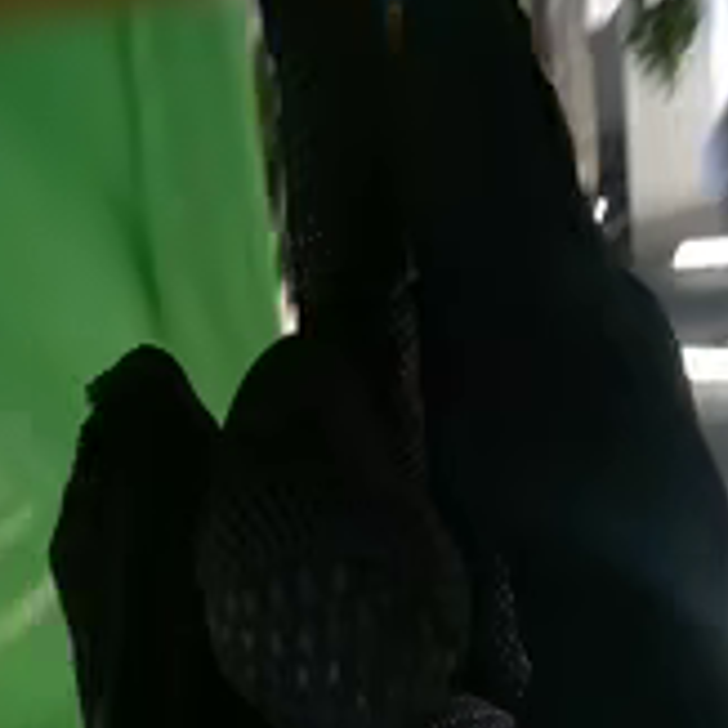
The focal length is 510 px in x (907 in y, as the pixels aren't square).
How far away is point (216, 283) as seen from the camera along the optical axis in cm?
129.0

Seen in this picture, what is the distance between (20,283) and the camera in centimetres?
98.4

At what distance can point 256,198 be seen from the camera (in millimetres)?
1354

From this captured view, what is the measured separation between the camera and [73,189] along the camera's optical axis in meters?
1.08

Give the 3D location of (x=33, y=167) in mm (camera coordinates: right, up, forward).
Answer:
(-695, 233, 1011)

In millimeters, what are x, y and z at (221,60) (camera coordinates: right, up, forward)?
(-376, 447, 1314)

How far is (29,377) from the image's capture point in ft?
3.26

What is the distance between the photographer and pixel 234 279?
1.31 meters

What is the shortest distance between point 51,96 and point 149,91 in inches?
9.10

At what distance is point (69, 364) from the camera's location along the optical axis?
3.473ft

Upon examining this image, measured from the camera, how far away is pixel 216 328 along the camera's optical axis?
1.29 m

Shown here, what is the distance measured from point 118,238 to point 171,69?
0.925ft

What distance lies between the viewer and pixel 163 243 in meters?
1.22

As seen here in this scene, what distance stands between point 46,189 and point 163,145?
284 millimetres

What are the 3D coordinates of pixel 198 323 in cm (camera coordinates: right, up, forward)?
(-42.5, 5.8, 126.7)
